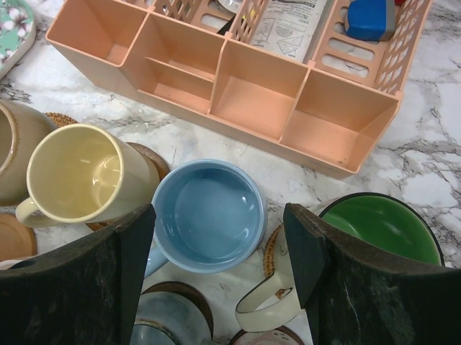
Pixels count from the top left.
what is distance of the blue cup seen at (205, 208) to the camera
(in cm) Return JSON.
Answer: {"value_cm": 30.5}
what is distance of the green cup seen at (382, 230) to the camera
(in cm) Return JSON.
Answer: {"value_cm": 24.2}
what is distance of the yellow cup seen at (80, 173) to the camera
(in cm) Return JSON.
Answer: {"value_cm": 28.3}
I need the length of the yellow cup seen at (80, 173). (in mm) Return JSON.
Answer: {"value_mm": 116}
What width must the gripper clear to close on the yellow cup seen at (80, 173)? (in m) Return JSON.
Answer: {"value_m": 0.077}
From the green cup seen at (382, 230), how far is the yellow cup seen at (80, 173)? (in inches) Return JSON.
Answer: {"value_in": 11.3}
